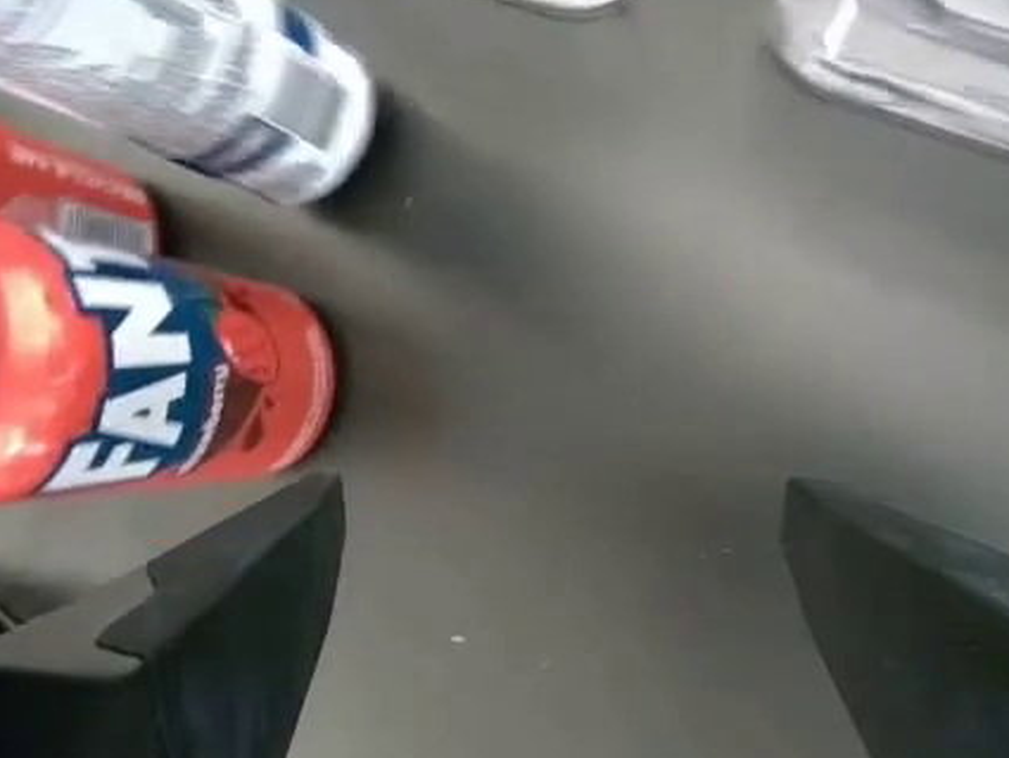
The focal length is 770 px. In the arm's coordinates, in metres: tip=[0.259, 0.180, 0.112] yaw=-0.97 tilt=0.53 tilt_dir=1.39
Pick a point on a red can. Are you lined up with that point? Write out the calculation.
Red can: at (39, 362)
Where the gripper would land: (691, 429)
Error right in the picture ≈ -0.115 m
Error up in the picture ≈ 0.018 m
Picture right, in the arm's axes = (cos(yaw), sin(yaw)) = (cos(-0.97), sin(-0.97)) = (0.565, -0.825)
Picture up, in the arm's axes = (-sin(yaw), cos(yaw)) = (0.825, 0.565)
Move = error right × picture right + error up × picture up = -0.115 × (0.565, -0.825) + 0.018 × (0.825, 0.565) = (-0.050, 0.105) m
New position = tip + move = (0.259, 0.180) + (-0.050, 0.105) = (0.209, 0.285) m
Distance to move = √((-0.050)² + 0.105²) = 0.116 m
Lined up (within 0.02 m)? 0.116 ≥ 0.02, so no
